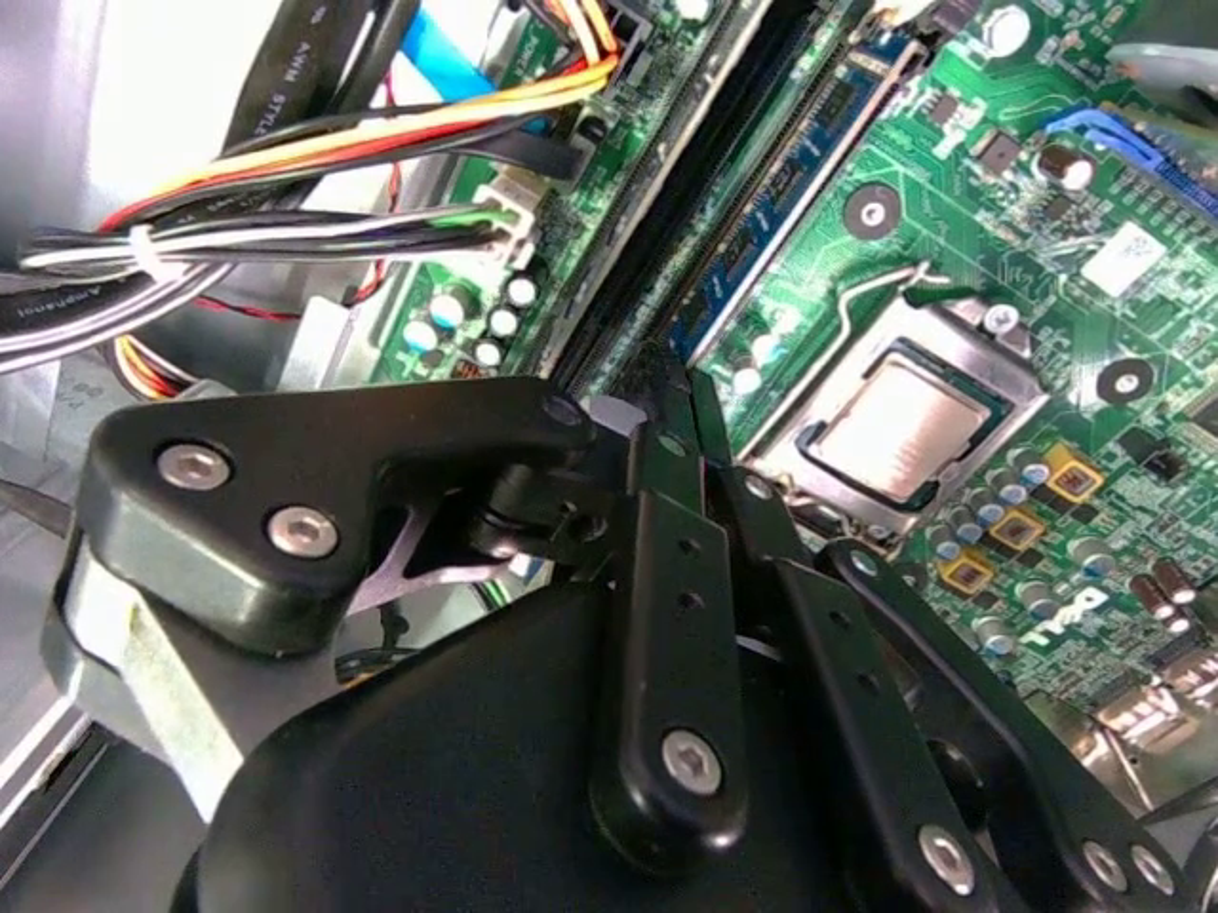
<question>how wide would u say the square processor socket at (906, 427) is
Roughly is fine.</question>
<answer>3 centimeters</answer>
